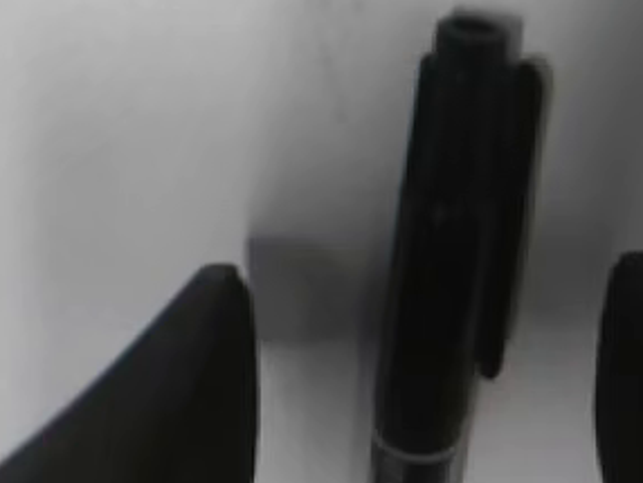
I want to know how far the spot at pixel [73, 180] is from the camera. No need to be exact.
Along the camera's viewing axis, the spot at pixel [73, 180] is 0.12 m out.
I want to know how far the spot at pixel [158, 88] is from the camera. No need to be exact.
Along the camera's viewing axis, the spot at pixel [158, 88] is 0.12 m out.
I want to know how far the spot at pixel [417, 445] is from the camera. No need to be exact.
Along the camera's viewing axis, the spot at pixel [417, 445] is 0.12 m out.
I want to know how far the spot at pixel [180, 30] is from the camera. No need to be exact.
Along the camera's viewing axis, the spot at pixel [180, 30] is 0.11 m out.
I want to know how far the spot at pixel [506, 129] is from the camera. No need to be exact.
Along the camera's viewing axis, the spot at pixel [506, 129] is 0.11 m out.
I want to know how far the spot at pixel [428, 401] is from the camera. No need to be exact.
Along the camera's viewing axis, the spot at pixel [428, 401] is 0.12 m out.
